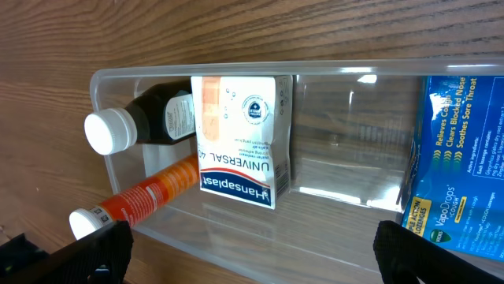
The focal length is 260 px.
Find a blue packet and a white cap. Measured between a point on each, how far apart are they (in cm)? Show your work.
Blue packet: pixel (453, 213), depth ≈ 15.4 cm
White cap: pixel (109, 123), depth ≈ 16.6 cm
Difference in the image plane ≈ 22.3 cm
Depth difference = 16.6 - 15.4 = 1.2 cm
Straight-line distance = √(difference in the image plane² + depth difference²) = √(22.3² + 1.2²) = 22.3 cm
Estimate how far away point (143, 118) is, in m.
0.188
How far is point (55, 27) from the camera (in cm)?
34.6
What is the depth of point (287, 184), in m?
0.231
